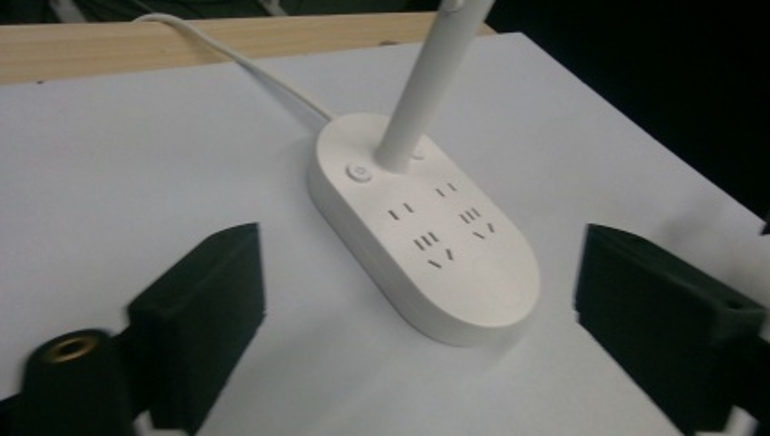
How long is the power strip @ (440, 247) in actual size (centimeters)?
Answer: 17.0 centimeters
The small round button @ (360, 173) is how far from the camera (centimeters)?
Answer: 24.9 centimeters
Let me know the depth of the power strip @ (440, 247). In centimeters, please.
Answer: 23.5 centimeters
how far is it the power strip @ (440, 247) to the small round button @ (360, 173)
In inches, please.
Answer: 2.7 inches
